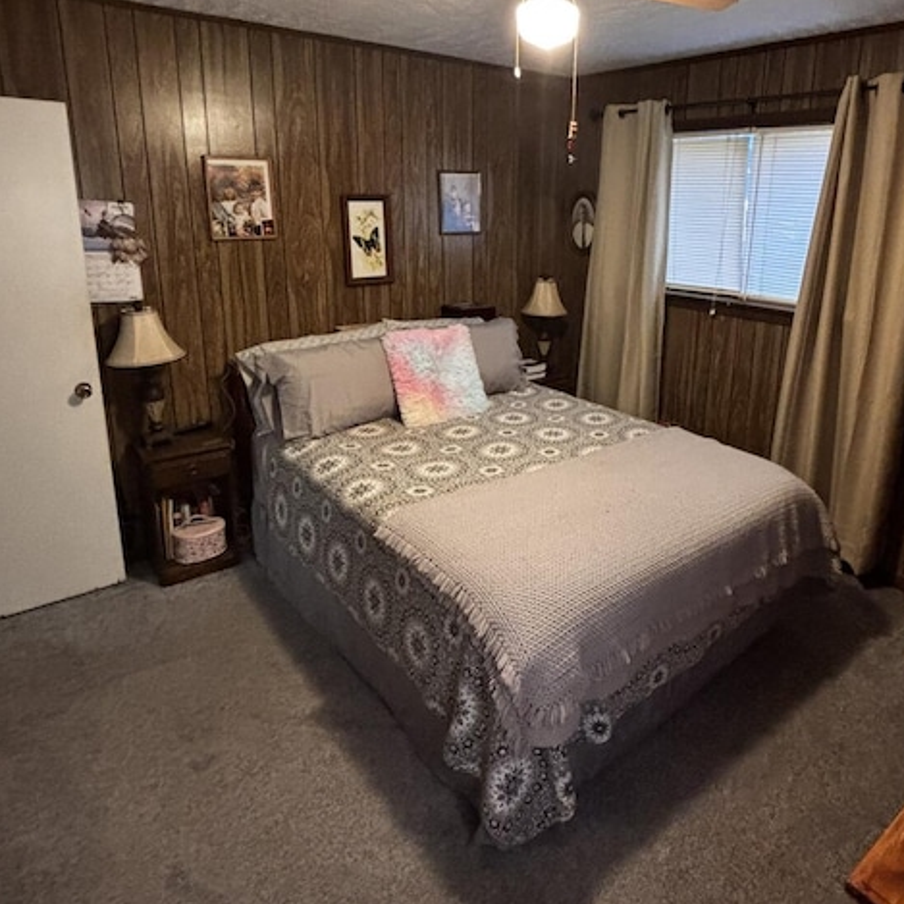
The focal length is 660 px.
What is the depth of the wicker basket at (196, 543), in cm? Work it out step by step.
Endpoints: (171, 540), (227, 540)
Real size: about 24.8 cm
Apparent size = 227 - 171 = 56 px
Depth = focal length * real size / apparent size = 660 * 24.8 / 56 = 292.3 cm
